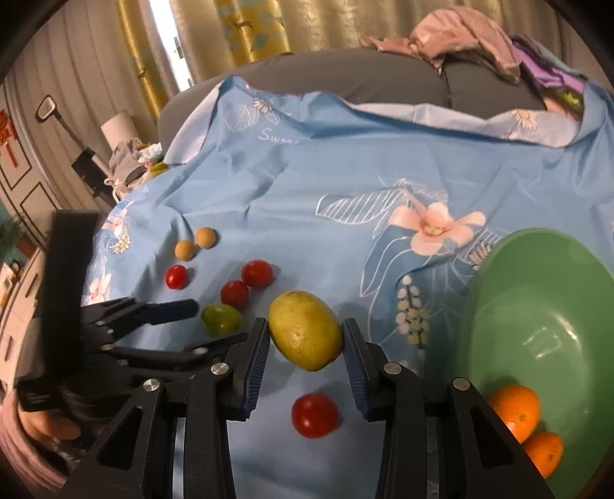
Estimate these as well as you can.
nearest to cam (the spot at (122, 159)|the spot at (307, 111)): the spot at (307, 111)
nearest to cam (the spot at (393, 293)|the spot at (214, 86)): the spot at (393, 293)
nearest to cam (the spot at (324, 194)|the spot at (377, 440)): the spot at (377, 440)
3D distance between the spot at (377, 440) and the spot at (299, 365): 87 millimetres
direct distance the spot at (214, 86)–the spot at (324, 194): 478 millimetres
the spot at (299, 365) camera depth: 103 millimetres
